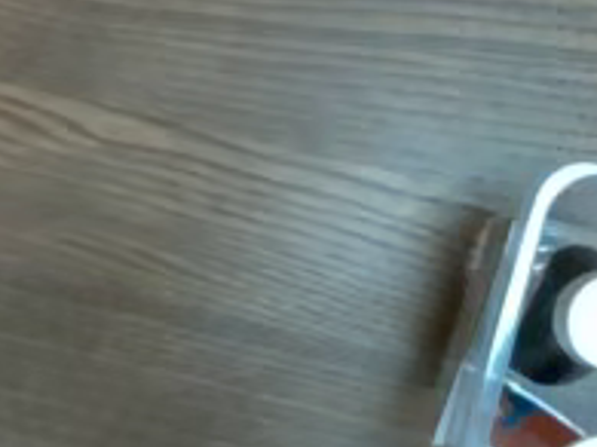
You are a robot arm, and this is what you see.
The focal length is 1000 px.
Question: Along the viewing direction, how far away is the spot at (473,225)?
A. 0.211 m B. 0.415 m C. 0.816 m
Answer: B

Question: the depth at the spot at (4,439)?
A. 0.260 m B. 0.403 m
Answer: B

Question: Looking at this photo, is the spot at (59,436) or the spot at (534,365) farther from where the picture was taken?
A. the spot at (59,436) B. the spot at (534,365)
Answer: A

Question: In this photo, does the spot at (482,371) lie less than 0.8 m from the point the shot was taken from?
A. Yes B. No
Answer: A

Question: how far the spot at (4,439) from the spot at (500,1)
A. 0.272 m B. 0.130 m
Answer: A

